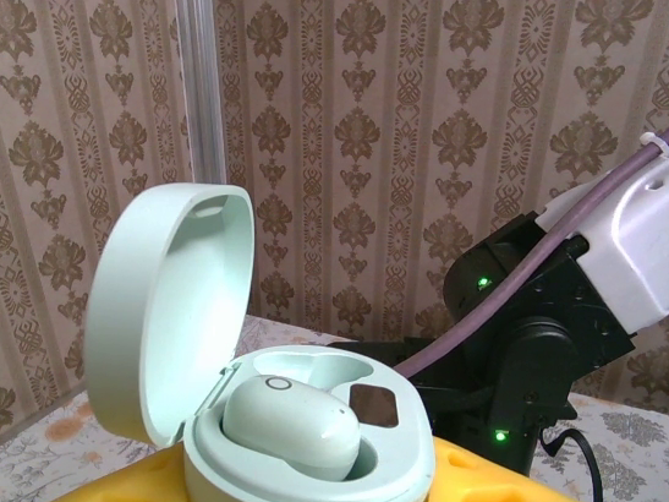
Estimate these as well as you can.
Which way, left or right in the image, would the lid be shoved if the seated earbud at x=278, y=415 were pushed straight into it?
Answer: left
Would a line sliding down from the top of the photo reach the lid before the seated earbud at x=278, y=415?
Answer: yes
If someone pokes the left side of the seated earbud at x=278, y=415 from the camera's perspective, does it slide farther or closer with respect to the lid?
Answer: farther
